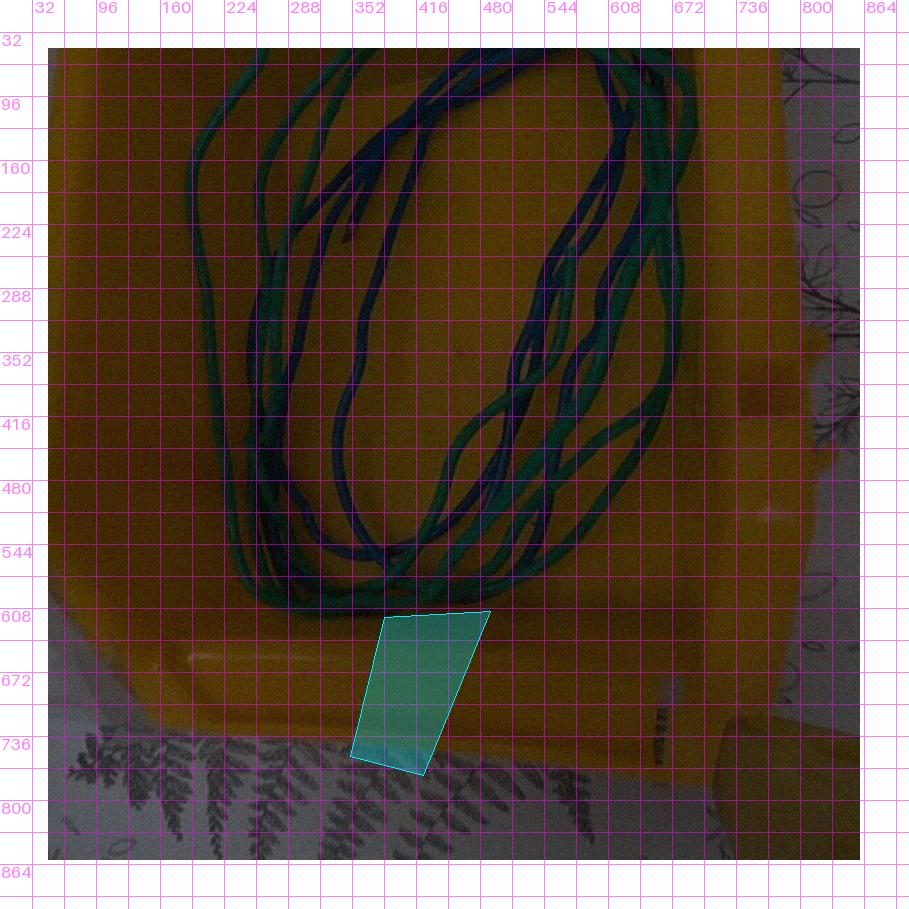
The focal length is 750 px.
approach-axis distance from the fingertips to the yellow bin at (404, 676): 0.035 m
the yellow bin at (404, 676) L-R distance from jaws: right 0.005 m
